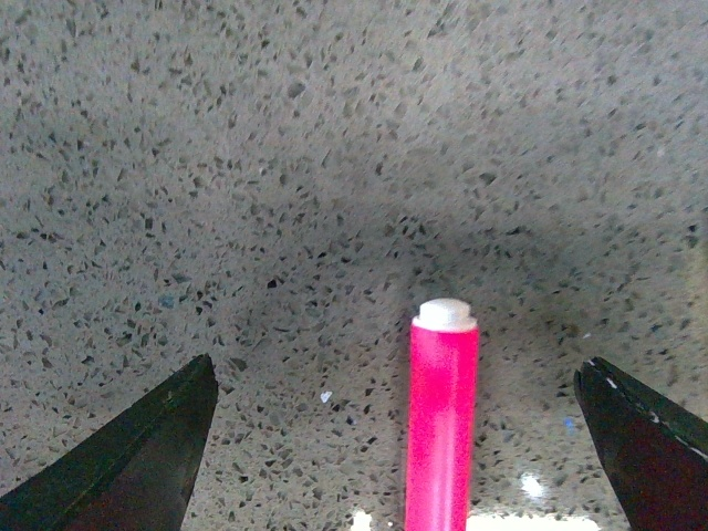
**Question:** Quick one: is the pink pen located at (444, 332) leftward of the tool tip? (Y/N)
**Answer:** N.

